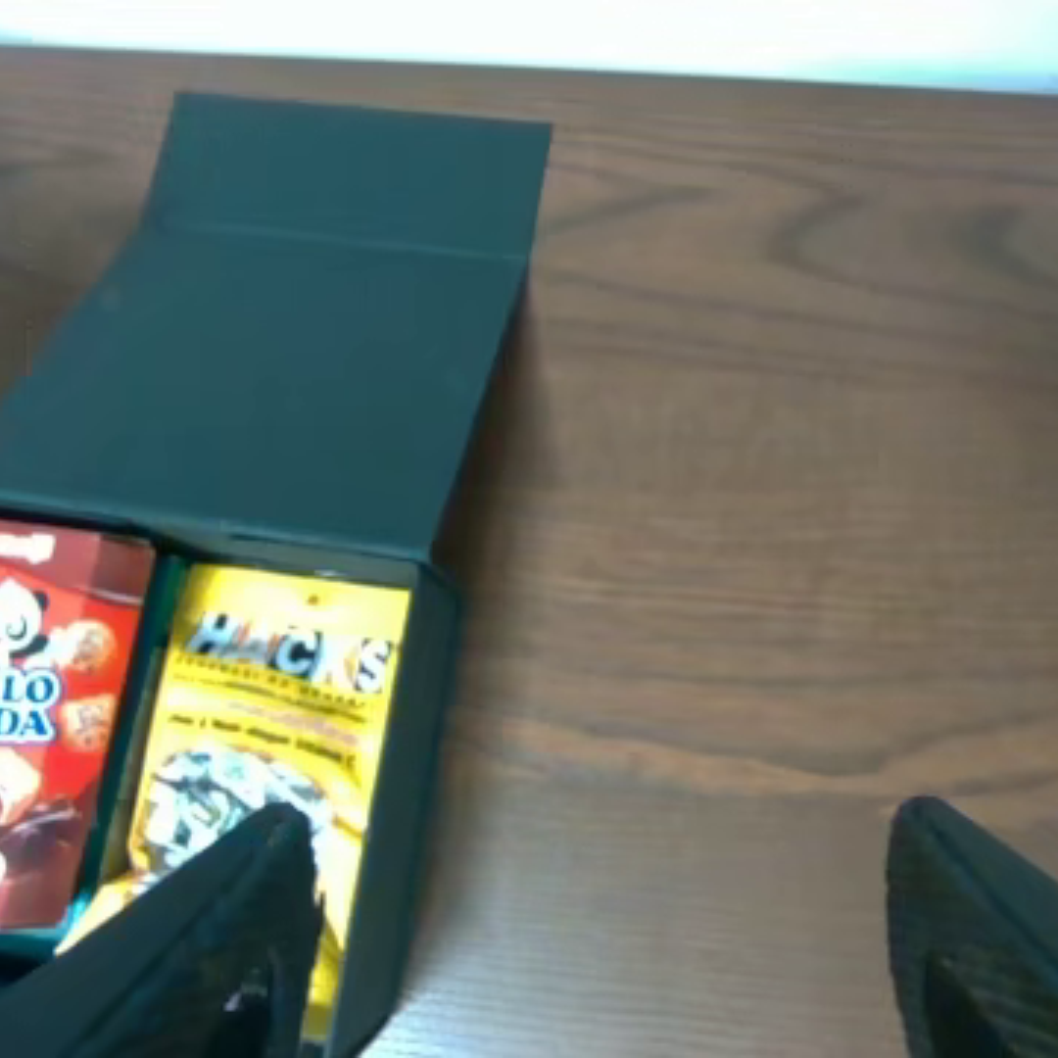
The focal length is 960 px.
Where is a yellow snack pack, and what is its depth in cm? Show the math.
Position in the image: (265, 733)
Opposite edges: (147, 742), (367, 817)
Size in pixels = sqrt((367 - 147)^2 + (817 - 742)^2) = 232 px
Real size ≈ 9.1 cm
Depth = focal length * real size / size in pixels = 960 * 9.1 / 232 = 37.7 cm
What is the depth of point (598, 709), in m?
0.41
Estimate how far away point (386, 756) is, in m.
0.33
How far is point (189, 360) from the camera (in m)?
0.41
